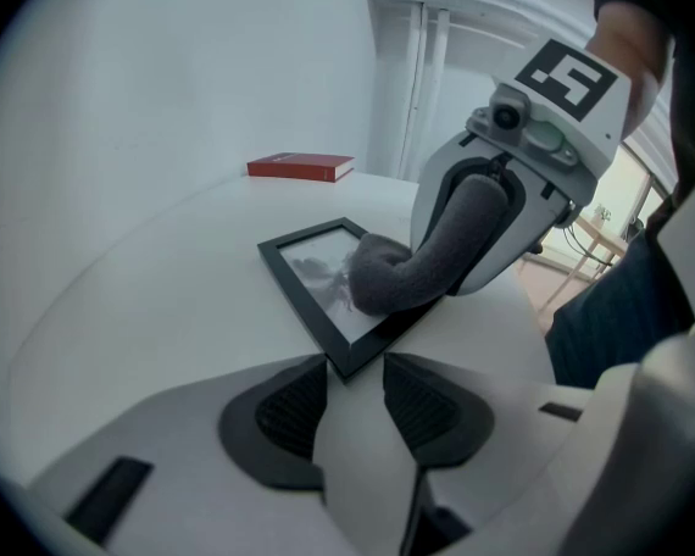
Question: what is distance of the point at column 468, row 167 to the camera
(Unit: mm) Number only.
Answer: 103

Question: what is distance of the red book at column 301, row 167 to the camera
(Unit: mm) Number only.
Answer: 381

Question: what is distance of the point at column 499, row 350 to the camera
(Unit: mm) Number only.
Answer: 115

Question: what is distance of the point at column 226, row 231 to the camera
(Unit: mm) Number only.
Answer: 219

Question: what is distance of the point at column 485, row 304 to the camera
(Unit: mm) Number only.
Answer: 148

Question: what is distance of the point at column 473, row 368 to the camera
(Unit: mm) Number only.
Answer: 108

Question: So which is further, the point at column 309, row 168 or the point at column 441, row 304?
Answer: point at column 309, row 168

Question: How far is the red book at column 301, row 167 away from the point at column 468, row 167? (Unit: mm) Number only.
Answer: 384

